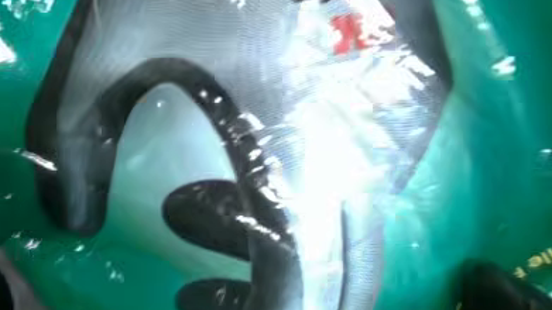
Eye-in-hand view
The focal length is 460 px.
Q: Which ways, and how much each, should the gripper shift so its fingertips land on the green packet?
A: You'd move 11 millimetres to the left, 20 millimetres up and 13 millimetres forward.
